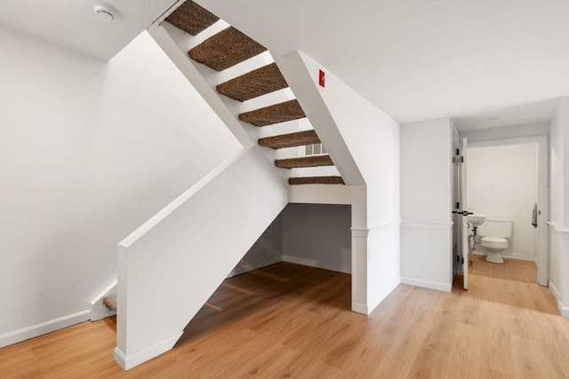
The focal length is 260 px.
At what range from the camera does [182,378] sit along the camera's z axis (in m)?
1.63

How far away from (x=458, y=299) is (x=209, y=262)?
9.05ft

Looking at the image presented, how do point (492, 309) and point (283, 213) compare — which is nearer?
point (492, 309)

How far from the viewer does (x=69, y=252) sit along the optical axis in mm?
2256

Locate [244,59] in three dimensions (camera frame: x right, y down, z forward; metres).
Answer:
(-0.30, -0.99, 1.99)

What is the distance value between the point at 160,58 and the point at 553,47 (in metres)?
3.38

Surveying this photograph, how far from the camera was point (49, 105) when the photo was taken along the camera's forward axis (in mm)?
2152

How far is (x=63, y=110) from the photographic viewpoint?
2.23 metres

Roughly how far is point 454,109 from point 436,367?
101 inches

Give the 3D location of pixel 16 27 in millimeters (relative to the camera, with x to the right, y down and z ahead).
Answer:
(-1998, -1213, 1959)

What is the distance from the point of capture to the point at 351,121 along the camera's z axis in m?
2.35

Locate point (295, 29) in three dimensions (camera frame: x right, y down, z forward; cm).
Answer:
(7, -96, 158)

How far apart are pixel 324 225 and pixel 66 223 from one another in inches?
129

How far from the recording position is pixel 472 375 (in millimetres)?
1690

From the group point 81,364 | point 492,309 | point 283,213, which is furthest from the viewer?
point 283,213

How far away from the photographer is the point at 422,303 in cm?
284

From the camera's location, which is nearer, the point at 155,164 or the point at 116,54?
the point at 116,54

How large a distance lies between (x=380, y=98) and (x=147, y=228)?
2405mm

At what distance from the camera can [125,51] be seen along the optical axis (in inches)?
103

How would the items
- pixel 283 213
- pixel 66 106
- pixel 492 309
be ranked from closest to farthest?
pixel 66 106 → pixel 492 309 → pixel 283 213

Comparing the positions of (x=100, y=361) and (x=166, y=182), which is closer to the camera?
(x=100, y=361)

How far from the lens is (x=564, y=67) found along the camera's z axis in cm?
200

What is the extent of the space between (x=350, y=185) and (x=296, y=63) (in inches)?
51.5
